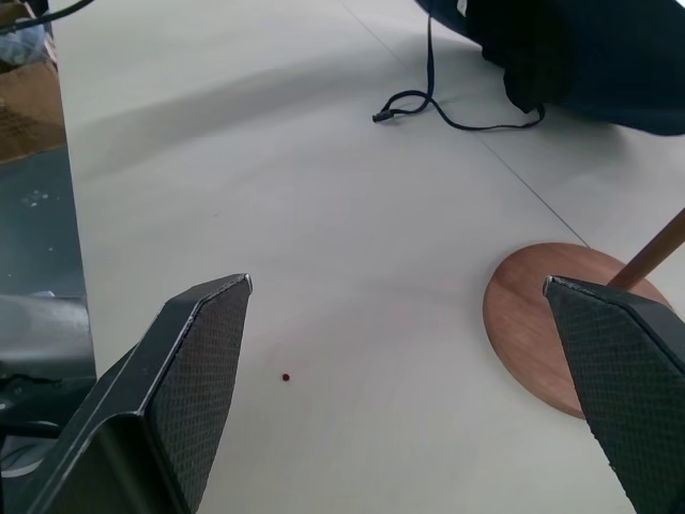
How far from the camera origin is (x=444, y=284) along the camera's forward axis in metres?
0.325

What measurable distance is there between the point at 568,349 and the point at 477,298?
0.759 feet

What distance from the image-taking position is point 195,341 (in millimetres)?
71

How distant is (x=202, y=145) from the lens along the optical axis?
41.5 centimetres

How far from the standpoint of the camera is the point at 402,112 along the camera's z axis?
1.461 ft

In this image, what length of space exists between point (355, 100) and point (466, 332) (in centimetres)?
28.5

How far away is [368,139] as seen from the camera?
0.423 m

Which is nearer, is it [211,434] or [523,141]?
[211,434]

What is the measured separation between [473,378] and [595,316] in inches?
8.42

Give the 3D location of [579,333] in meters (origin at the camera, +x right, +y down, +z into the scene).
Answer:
(0.052, 0.017, 0.090)

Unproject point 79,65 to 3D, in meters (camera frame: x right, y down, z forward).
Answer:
(-0.307, -0.228, 0.500)

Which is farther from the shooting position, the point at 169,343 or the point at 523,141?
the point at 523,141

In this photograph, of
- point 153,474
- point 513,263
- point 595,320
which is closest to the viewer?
point 153,474

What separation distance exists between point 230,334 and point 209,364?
1.3cm

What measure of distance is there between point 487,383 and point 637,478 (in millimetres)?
222

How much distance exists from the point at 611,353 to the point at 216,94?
1.545 feet

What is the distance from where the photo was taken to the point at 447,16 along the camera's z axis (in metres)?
0.461

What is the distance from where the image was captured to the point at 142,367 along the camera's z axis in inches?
2.48

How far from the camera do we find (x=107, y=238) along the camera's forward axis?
0.351 meters

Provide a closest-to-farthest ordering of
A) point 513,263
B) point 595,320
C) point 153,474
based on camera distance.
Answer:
point 153,474
point 595,320
point 513,263

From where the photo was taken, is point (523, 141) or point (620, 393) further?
point (523, 141)

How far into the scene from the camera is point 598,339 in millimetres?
82

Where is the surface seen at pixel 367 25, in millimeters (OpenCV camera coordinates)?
(42, -314, 570)
